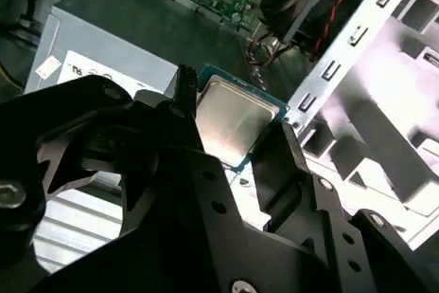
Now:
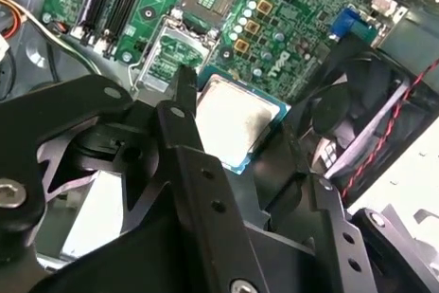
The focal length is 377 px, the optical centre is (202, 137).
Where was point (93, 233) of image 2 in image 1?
hidden
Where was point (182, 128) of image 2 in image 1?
on the gripper
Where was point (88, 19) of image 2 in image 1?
out of view
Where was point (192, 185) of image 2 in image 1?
on the gripper
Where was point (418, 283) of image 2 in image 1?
on the gripper
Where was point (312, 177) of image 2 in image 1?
on the gripper
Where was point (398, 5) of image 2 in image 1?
out of view
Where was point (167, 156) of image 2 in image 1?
on the gripper
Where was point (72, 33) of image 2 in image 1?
out of view
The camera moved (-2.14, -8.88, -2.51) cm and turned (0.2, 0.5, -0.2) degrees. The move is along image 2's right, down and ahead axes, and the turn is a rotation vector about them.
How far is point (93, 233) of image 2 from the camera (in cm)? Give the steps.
In image 1: hidden, so can't triangulate
Depth by eye ≈ 24.8 cm
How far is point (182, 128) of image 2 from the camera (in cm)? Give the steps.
In image 1: it moves with the camera, so can't triangulate
Depth by eye ≈ 10.7 cm
